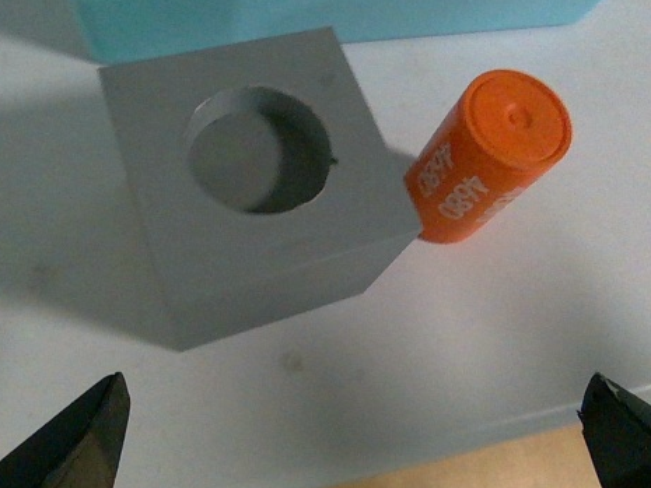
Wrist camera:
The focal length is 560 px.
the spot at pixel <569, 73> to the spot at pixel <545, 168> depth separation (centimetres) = 12.5
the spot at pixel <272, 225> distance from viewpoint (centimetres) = 17.4
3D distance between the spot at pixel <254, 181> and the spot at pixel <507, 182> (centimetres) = 9.5
